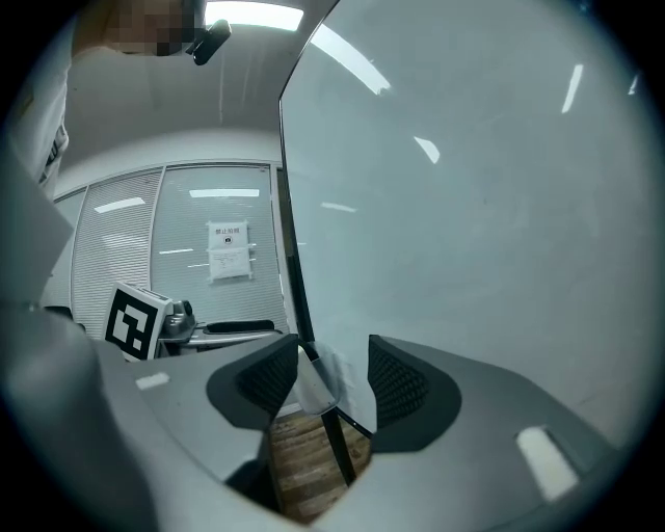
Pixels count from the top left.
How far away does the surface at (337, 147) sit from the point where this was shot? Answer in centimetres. Approximately 17.7 centimetres.
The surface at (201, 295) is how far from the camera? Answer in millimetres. Approximately 973 millimetres.
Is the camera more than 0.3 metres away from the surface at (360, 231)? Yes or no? No.
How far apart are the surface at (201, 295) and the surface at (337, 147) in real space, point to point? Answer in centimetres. Approximately 133.8 centimetres.
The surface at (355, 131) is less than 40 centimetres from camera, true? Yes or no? Yes.
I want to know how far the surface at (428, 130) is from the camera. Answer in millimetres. Approximately 87 millimetres.
